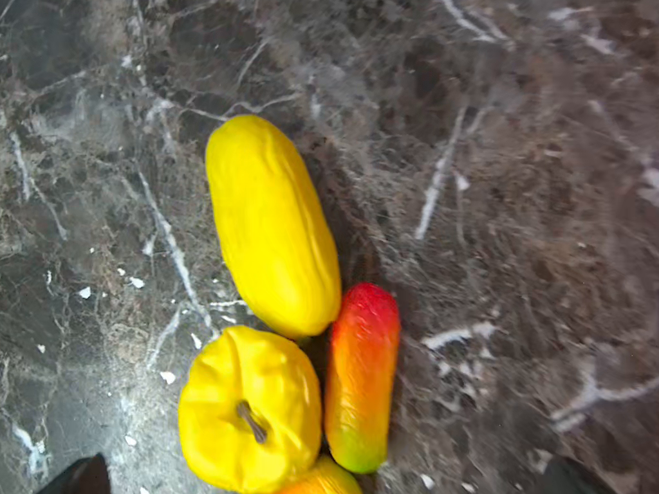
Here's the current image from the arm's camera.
**Estimate depth: the surface at (197, 374).**
The camera is 17.8 centimetres from the surface at (197, 374).

**Need depth of the surface at (301, 401) from the camera.**
I'd estimate 17.7 centimetres.

**is the surface at (333, 67) nearer to camera compared to the surface at (165, 458)**
nope

**Report the depth value at the surface at (303, 22).**
Depth: 28.3 centimetres.

**How far does the surface at (494, 318) sit from the surface at (13, 18)?**
Just about 36.7 centimetres.

**Distance of the surface at (13, 18) from the lens?**
About 29.7 centimetres.

**Give the depth of the surface at (494, 318) relative to the camera.**
Depth: 23.5 centimetres.

**Distance between the surface at (165, 458) and the surface at (333, 67) please**
Somewhere around 23.3 centimetres.

